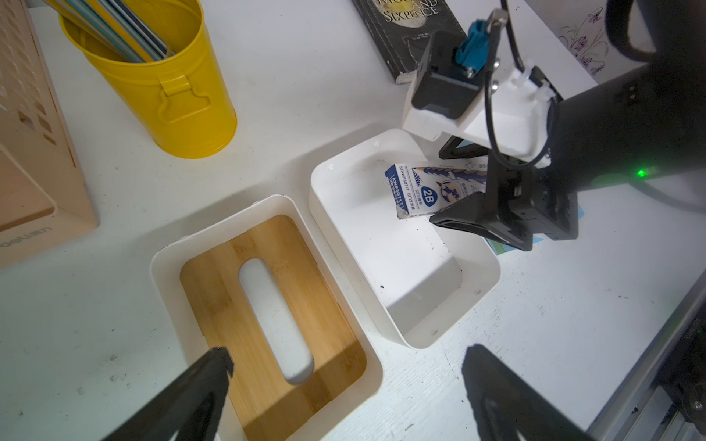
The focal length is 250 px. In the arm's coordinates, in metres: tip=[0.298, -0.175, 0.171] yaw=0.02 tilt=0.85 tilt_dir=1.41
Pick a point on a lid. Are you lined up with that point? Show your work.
Lid: at (229, 275)
Where the gripper would land if it went straight down: (317, 334)
Error right in the image ≈ -0.087 m
Error up in the image ≈ 0.051 m
Image right, in the arm's axes = (cos(yaw), sin(yaw)) = (cos(0.02), sin(0.02)) = (1.000, 0.020)
Image up, in the arm's axes = (-sin(yaw), cos(yaw)) = (-0.020, 1.000)
Move = error right · image right + error up · image up = -0.087 · (1.000, 0.020) + 0.051 · (-0.020, 1.000) = (-0.088, 0.049) m
Goal = tip + move = (0.298, -0.175) + (-0.088, 0.049) = (0.210, -0.126) m
Length of the move = √((-0.088)² + 0.049²) = 0.101 m
Lined up (within 0.02 m)? 0.101 ≥ 0.02, so no
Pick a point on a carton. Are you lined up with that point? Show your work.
Carton: at (416, 191)
Where the gripper would land if it went straight down: (317, 334)
Error right in the image ≈ 0.079 m
Error up in the image ≈ 0.113 m
Image right, in the arm's axes = (cos(yaw), sin(yaw)) = (cos(0.02), sin(0.02)) = (1.000, 0.020)
Image up, in the arm's axes = (-sin(yaw), cos(yaw)) = (-0.020, 1.000)
Move = error right · image right + error up · image up = 0.079 · (1.000, 0.020) + 0.113 · (-0.020, 1.000) = (0.077, 0.115) m
Goal = tip + move = (0.298, -0.175) + (0.077, 0.115) = (0.375, -0.060) m
Length of the move = √(0.077² + 0.115²) = 0.138 m
Lined up (within 0.02 m)? 0.138 ≥ 0.02, so no
